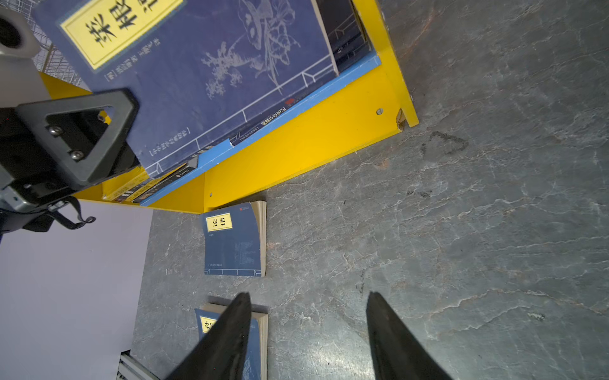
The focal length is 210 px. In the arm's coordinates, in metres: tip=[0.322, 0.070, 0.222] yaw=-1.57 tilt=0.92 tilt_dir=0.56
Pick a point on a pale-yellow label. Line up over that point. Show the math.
Pale-yellow label: at (108, 24)
Going straight down, the gripper lands at: (405, 270)
Gap right in the image ≈ -0.111 m
Gap up in the image ≈ 0.155 m
Image right, in the arm's axes = (cos(yaw), sin(yaw)) = (cos(-1.57), sin(-1.57)) = (0.001, -1.000)
Image up, in the arm's axes = (-sin(yaw), cos(yaw)) = (1.000, 0.001)
Move = gap right · image right + gap up · image up = -0.111 · (0.001, -1.000) + 0.155 · (1.000, 0.001) = (0.155, 0.111) m
Target = tip + move = (0.322, 0.070) + (0.155, 0.111) = (0.477, 0.181) m
Distance to move = √(0.155² + 0.111²) = 0.191 m
Lined up before the move (within 0.02 m)? 0.191 ≥ 0.02, so no
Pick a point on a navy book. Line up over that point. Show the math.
Navy book: at (235, 224)
Going straight down, the gripper lands at: (405, 270)
Gap right in the image ≈ -0.309 m
Gap up in the image ≈ 0.066 m
Image right, in the arm's axes = (cos(yaw), sin(yaw)) = (cos(-1.57), sin(-1.57)) = (0.001, -1.000)
Image up, in the arm's axes = (-sin(yaw), cos(yaw)) = (1.000, 0.001)
Move = gap right · image right + gap up · image up = -0.309 · (0.001, -1.000) + 0.066 · (1.000, 0.001) = (0.066, 0.309) m
Target = tip + move = (0.322, 0.070) + (0.066, 0.309) = (0.388, 0.379) m
Distance to move = √(0.066² + 0.309²) = 0.316 m
Lined up before the move (within 0.02 m)? 0.316 ≥ 0.02, so no
